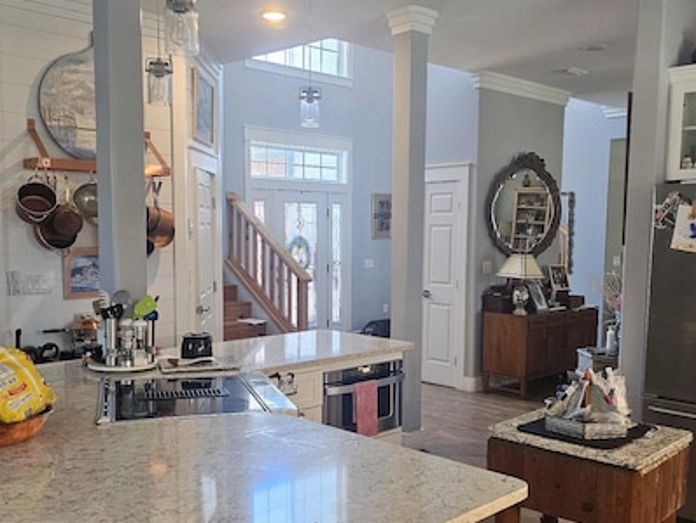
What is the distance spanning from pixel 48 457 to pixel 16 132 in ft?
9.58

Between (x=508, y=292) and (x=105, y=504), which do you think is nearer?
(x=105, y=504)

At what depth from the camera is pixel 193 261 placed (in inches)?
204

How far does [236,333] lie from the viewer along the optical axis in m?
6.65

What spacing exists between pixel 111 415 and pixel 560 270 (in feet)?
19.1

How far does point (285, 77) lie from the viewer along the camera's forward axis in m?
8.51

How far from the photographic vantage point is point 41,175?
4.35m

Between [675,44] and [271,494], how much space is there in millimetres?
3387

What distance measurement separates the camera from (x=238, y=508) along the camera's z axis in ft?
5.05

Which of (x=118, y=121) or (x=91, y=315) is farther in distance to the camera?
(x=91, y=315)

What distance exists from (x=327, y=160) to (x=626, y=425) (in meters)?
6.80

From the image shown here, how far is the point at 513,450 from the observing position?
2.65 m

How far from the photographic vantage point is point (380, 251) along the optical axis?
9.37m

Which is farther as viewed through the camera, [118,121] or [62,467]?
[118,121]

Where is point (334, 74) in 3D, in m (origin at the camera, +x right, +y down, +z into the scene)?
(-0.16, -2.29, 9.12)

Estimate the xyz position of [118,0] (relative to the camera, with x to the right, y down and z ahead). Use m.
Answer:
(-1.02, -1.15, 3.30)

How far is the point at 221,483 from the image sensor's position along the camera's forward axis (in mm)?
1692

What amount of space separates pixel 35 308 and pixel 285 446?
2902 mm

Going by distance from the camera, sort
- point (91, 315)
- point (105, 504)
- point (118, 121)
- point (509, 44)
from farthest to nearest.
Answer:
point (509, 44) → point (91, 315) → point (118, 121) → point (105, 504)

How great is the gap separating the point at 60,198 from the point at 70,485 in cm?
305

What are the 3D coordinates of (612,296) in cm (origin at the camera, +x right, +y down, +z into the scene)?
(201, 27, 557)

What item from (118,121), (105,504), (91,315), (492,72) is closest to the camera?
(105,504)

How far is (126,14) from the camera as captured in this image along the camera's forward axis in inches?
132
